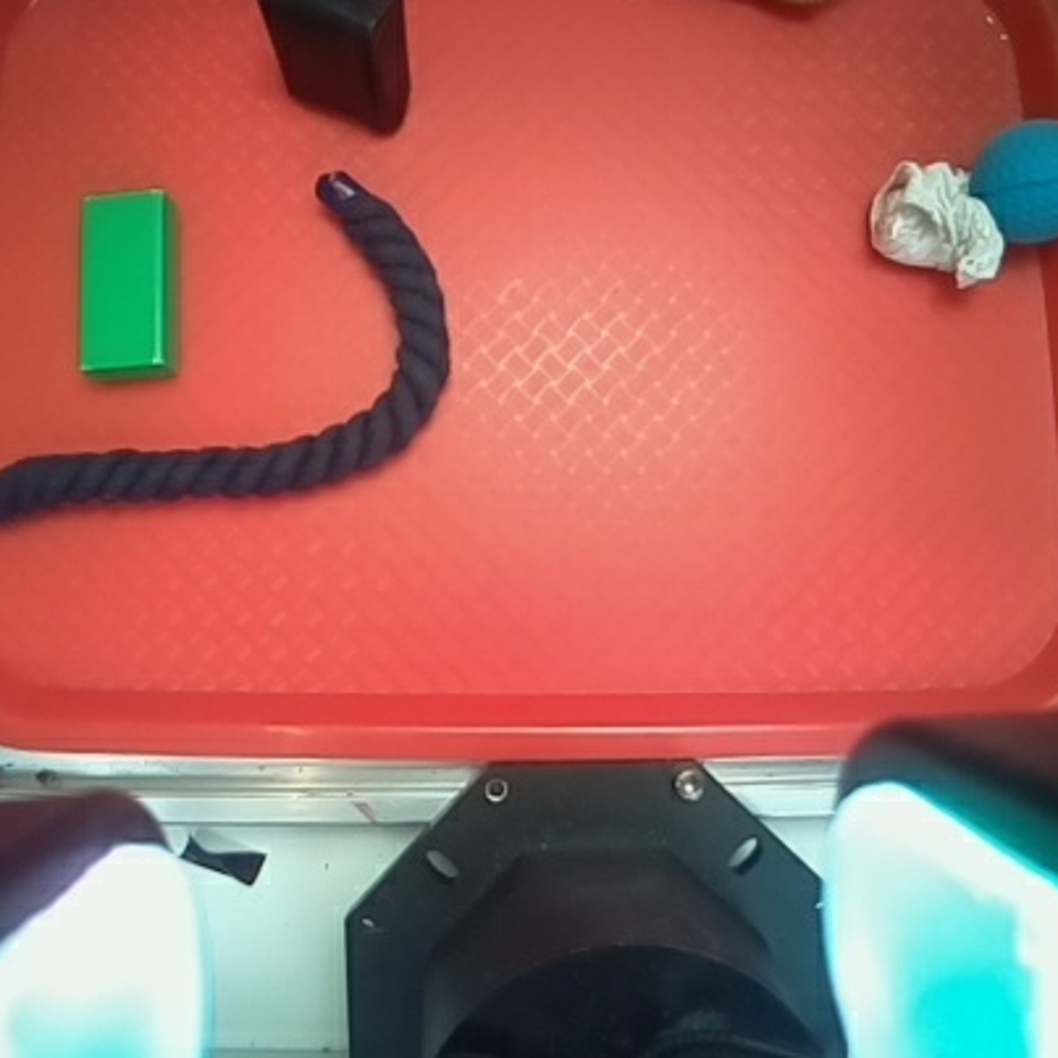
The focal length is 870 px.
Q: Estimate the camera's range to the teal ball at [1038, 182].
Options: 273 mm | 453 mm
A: 273 mm
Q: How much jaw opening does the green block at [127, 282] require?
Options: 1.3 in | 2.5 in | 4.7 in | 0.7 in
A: 1.3 in
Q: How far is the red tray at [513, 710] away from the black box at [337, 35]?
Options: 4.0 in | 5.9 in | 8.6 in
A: 8.6 in
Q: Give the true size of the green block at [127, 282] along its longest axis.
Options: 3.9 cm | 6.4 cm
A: 6.4 cm
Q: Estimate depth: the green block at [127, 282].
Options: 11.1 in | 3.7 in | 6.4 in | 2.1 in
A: 11.1 in
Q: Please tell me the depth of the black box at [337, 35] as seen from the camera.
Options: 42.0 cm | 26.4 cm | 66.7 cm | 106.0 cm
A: 26.4 cm
